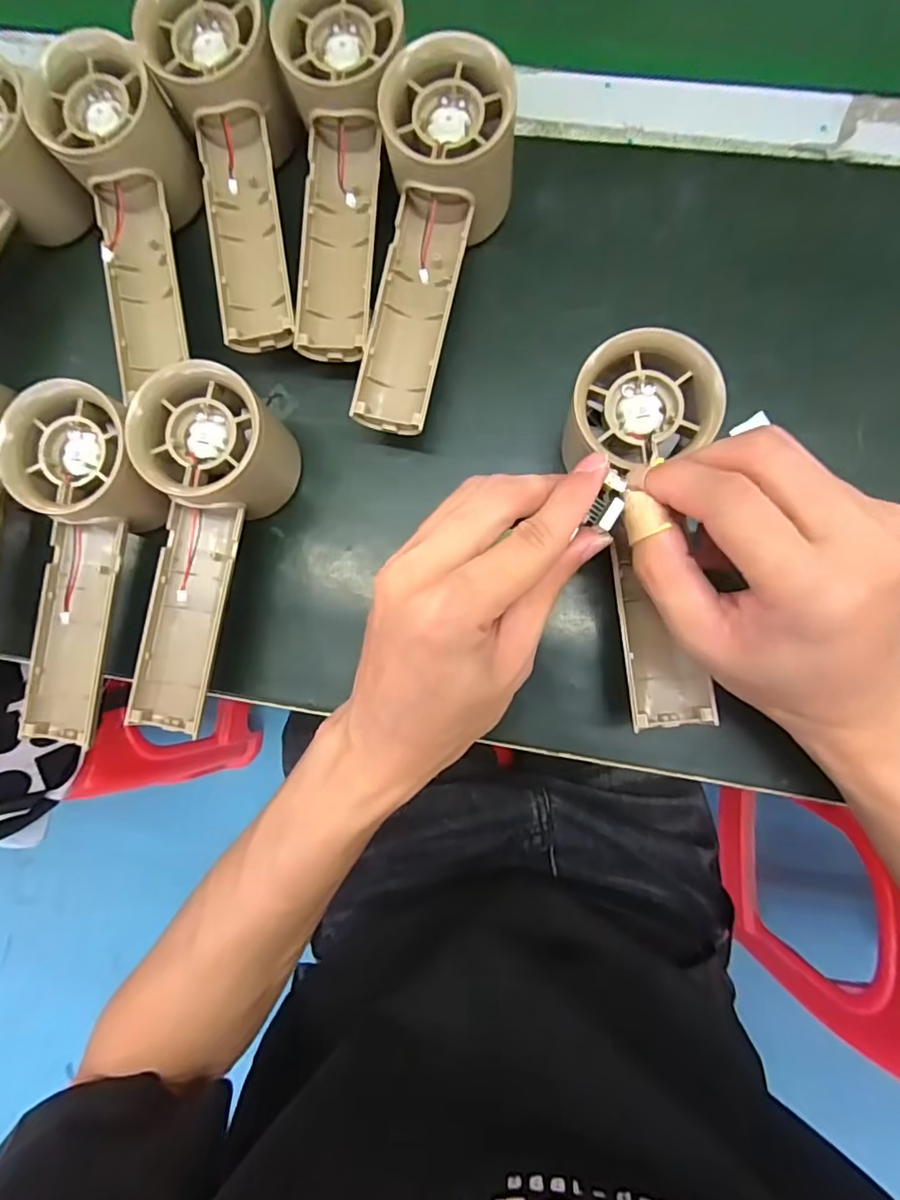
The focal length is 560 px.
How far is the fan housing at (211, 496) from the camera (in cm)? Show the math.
Edges: (195, 359), (195, 738)
Real span ≈ 17.6 cm
Span in pixels = 738 − 359 = 379 px
Depth = focal length × real span ÷ span in pixels = 560 × 17.6 ÷ 379 = 26.0 cm
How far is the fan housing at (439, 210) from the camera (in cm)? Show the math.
Edges: (452, 32), (416, 436)
Real span ≈ 18.1 cm
Span in pixels = √((452 − 416)² + (436 − 32)²) = 406 px
Depth = focal length × real span ÷ span in pixels = 560 × 18.1 ÷ 406 = 25.0 cm
